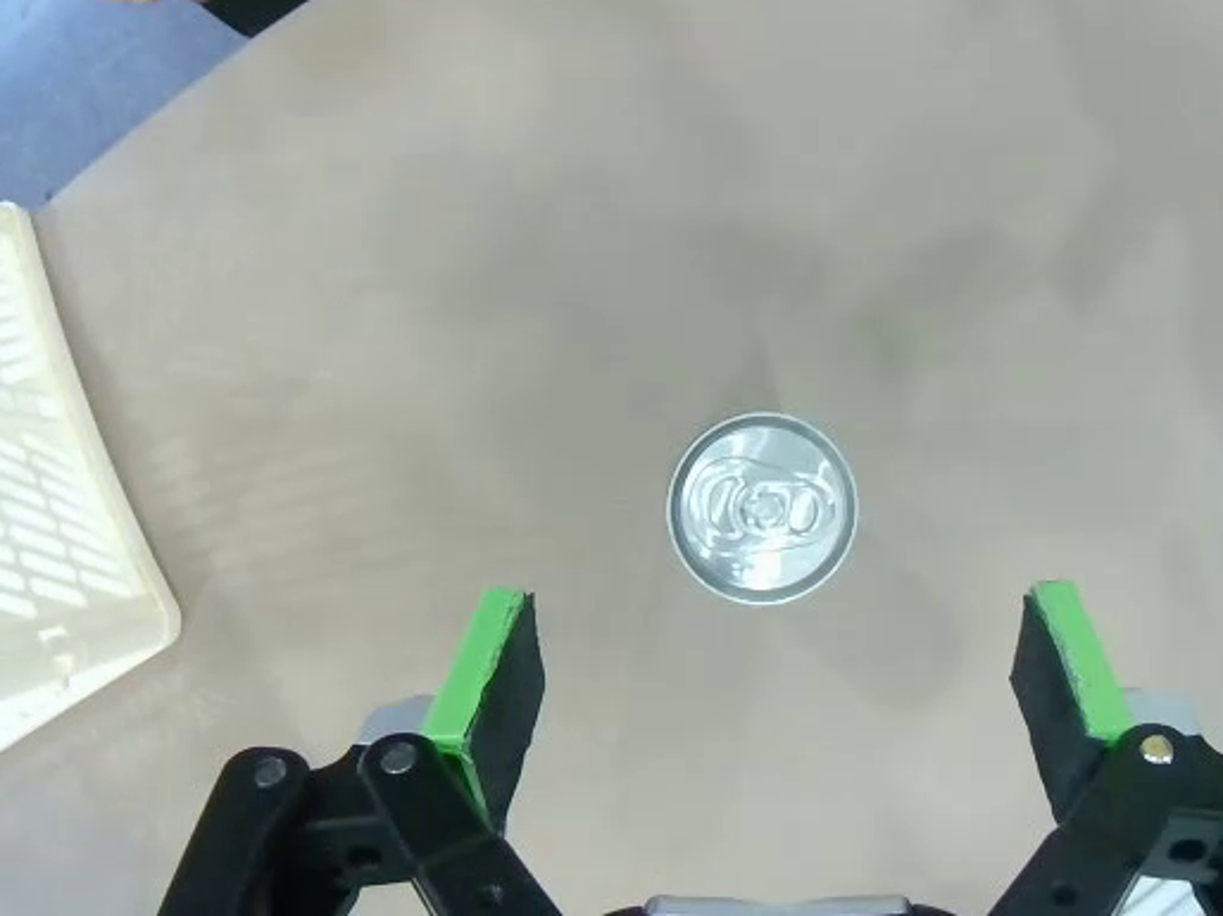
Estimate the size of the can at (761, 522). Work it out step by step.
True size ≈ 5.2 cm
Edge pixels: (761, 412), (761, 603)
Size in the image = 603 - 412 = 191 px
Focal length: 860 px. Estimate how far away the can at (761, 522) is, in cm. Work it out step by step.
Distance = focal length · true size / size in the image = 860 · 5.2 / 191 = 23.4 cm
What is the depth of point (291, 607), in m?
0.346
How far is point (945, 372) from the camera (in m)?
0.365
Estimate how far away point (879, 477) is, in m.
0.360
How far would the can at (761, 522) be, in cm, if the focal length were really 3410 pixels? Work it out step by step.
Distance = focal length · true size / size in the image = 3410 · 5.2 / 191 = 92.8 cm
